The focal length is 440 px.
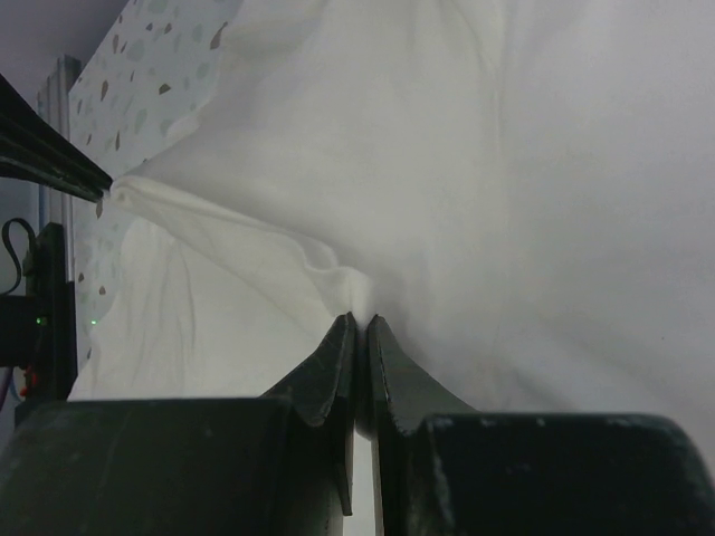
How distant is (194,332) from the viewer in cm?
26.6

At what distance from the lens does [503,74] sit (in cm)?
16.3

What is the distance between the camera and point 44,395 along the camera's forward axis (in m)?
0.382

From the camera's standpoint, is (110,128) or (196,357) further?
(110,128)

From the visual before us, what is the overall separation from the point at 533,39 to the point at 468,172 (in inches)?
2.04

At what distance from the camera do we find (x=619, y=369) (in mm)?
129

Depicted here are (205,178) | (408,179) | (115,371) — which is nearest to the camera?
(408,179)

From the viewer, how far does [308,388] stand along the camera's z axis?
8.5cm

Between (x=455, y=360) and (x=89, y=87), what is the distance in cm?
45.7

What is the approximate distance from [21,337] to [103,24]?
318 mm

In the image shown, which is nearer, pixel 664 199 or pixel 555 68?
pixel 664 199

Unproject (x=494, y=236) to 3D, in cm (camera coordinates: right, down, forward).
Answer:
(4.6, -1.4, 15.8)

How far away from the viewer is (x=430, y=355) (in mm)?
164

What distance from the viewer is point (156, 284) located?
30.0 centimetres

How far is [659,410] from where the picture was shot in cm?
12.2

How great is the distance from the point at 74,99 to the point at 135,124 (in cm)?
16.2

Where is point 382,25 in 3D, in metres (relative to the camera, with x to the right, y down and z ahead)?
(0.007, -0.116, 0.202)

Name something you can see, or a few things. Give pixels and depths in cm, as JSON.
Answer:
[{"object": "cloth", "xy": [469, 168], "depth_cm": 16.6}]
